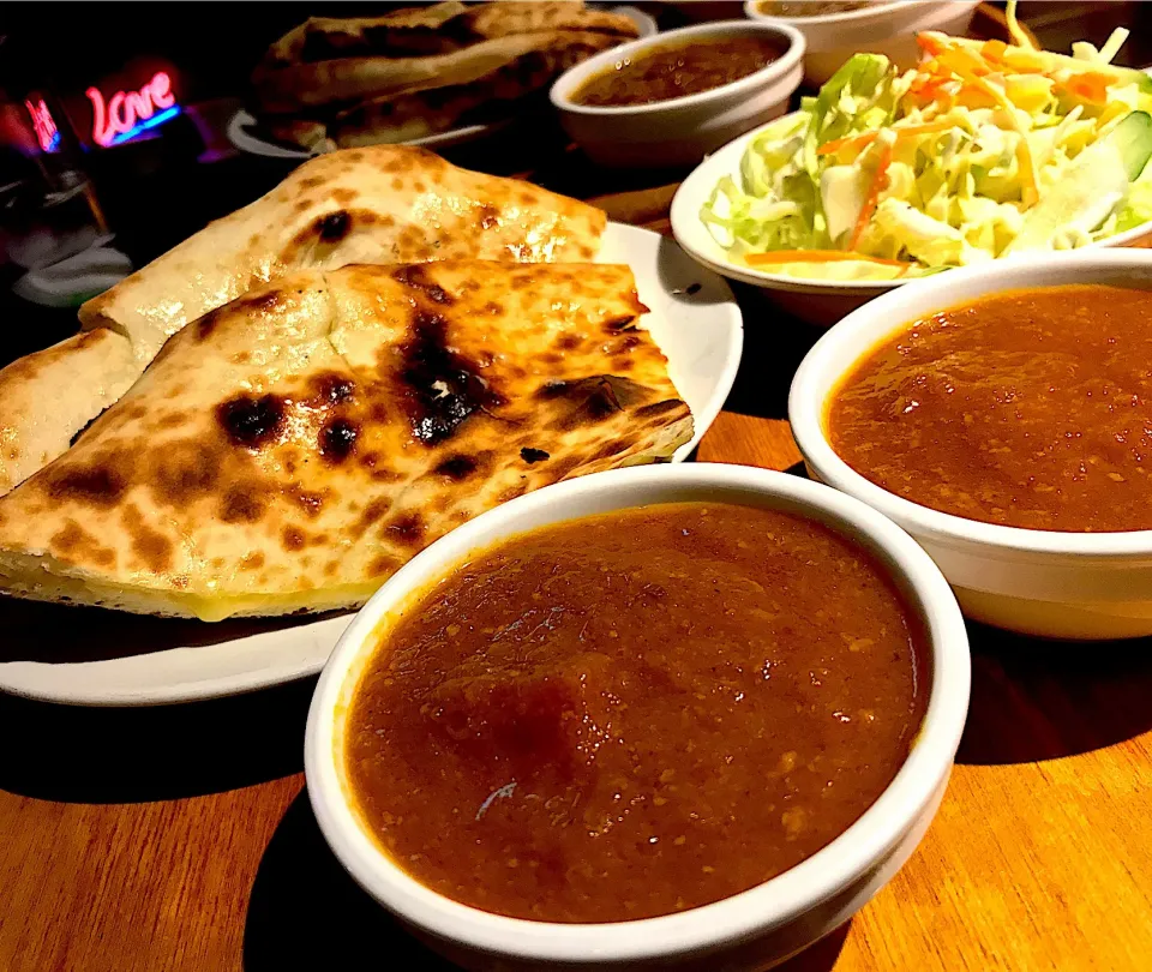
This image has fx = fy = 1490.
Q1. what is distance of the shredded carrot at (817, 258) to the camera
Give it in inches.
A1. The shredded carrot at (817, 258) sits about 18.9 inches away.

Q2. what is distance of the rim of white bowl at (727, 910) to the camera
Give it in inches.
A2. The rim of white bowl at (727, 910) sits about 11.5 inches away.

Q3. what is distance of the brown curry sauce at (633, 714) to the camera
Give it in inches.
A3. The brown curry sauce at (633, 714) sits about 12.5 inches away.

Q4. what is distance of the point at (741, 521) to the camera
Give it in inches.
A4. The point at (741, 521) sits about 13.8 inches away.

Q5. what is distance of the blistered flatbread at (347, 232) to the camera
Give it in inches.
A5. The blistered flatbread at (347, 232) sits about 20.5 inches away.

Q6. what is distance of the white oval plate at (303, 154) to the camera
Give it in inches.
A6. The white oval plate at (303, 154) sits about 26.9 inches away.

